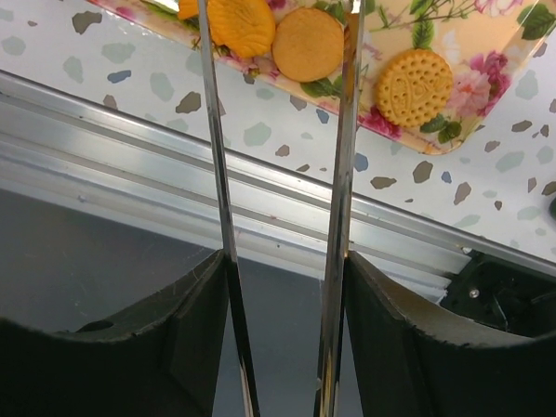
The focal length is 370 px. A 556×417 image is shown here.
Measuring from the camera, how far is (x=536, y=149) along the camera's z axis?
0.868 ft

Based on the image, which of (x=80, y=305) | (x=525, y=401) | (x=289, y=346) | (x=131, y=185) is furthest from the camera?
(x=289, y=346)

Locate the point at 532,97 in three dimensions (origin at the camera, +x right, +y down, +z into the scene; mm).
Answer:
(174, -77, 244)

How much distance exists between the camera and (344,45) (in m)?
0.22

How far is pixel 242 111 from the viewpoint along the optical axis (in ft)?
0.82

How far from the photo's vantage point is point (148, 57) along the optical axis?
0.759 ft

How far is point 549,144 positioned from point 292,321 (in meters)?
0.27

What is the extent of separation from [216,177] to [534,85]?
226mm

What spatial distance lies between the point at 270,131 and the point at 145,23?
99 mm

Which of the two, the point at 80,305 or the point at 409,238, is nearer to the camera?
the point at 409,238

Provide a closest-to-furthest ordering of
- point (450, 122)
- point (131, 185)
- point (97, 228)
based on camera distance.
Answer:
point (450, 122) < point (131, 185) < point (97, 228)

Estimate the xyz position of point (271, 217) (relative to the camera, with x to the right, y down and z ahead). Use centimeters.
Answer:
(-0.5, 0.8, 29.7)

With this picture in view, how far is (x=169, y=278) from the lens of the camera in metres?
0.33

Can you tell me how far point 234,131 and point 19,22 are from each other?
0.459 ft

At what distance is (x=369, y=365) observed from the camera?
10.0 cm

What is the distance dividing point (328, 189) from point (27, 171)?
223 millimetres

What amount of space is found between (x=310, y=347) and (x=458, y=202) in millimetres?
210

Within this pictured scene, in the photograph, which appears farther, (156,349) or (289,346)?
(289,346)

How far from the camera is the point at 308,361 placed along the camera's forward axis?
15.52 inches

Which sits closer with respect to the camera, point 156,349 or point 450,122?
point 156,349

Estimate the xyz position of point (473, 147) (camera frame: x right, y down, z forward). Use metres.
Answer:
(0.144, -0.045, 0.264)

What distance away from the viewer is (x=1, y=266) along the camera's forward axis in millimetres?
320

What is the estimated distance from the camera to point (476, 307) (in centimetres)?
34.5
